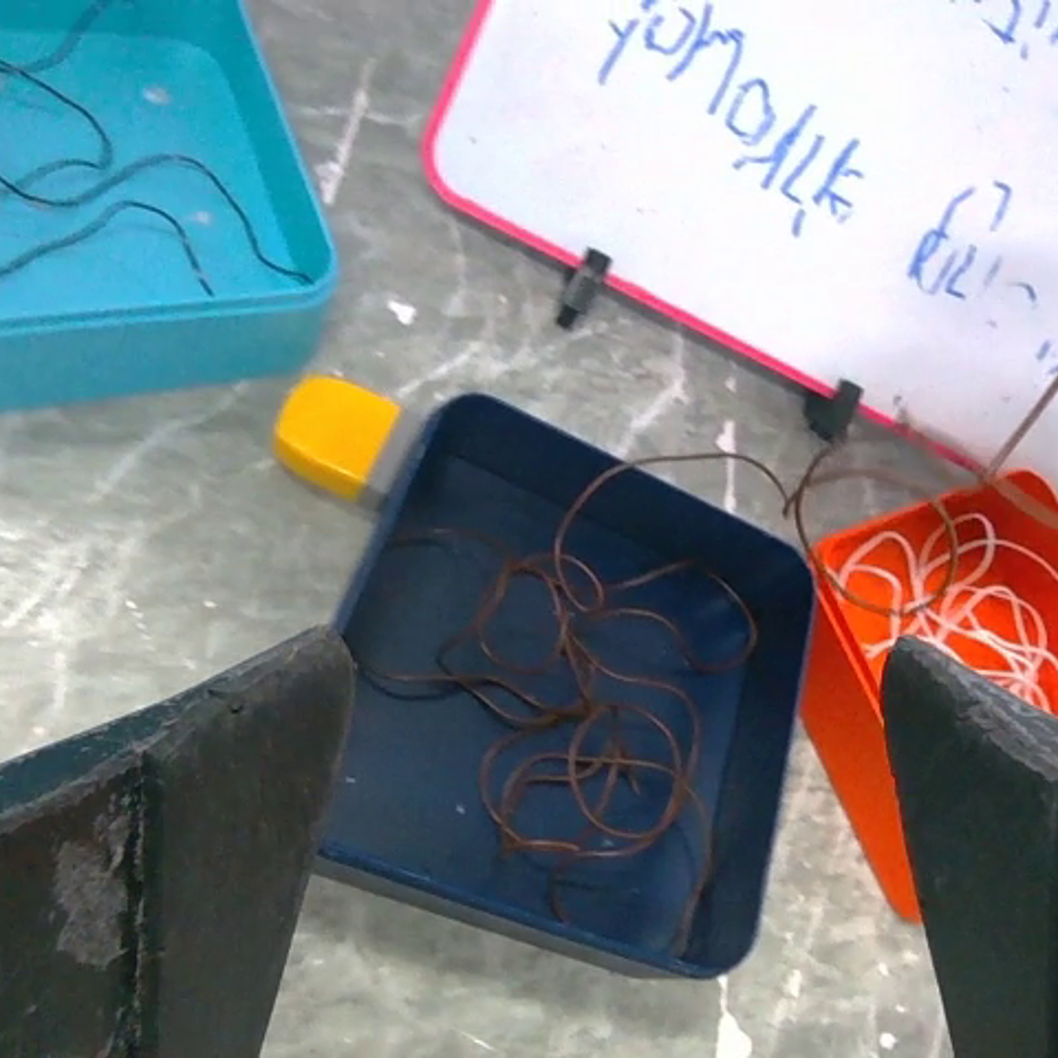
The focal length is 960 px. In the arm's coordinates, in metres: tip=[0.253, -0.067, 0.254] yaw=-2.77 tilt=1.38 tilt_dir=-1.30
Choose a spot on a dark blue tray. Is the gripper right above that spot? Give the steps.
Dark blue tray: pixel (494, 474)
Spot straight below the gripper: (318, 849)
Gap right in the image ≈ 0.050 m
Gap up in the image ≈ 0.167 m
Image right, in the arm's axes = (cos(yaw), sin(yaw)) = (cos(-2.77), sin(-2.77)) = (-0.932, -0.363)
Image up, in the arm's axes = (-sin(yaw), cos(yaw)) = (0.363, -0.932)
Move = gap right × image right + gap up × image up = 0.050 × (-0.932, -0.363) + 0.167 × (0.363, -0.932) = (0.014, -0.174) m
Target = tip + move = (0.253, -0.067) + (0.014, -0.174) = (0.267, -0.241) m
Distance to move = √(0.014² + (-0.174)²) = 0.175 m
Lined up (within 0.02 m)? 0.175 ≥ 0.02, so no
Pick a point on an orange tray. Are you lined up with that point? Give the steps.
Orange tray: pixel (1041, 629)
Spot straight below the gripper: (318, 849)
Gap right in the image ≈ 0.363 m
Gap up in the image ≈ 0.141 m
Image right, in the arm's axes = (cos(yaw), sin(yaw)) = (cos(-2.77), sin(-2.77)) = (-0.932, -0.363)
Image up, in the arm's axes = (-sin(yaw), cos(yaw)) = (0.363, -0.932)
Move = gap right × image right + gap up × image up = 0.363 × (-0.932, -0.363) + 0.141 × (0.363, -0.932) = (-0.287, -0.263) m
Target = tip + move = (0.253, -0.067) + (-0.287, -0.263) = (-0.034, -0.330) m
Distance to move = √((-0.287)² + (-0.263)²) = 0.389 m
Lined up (within 0.02 m)? 0.389 ≥ 0.02, so no
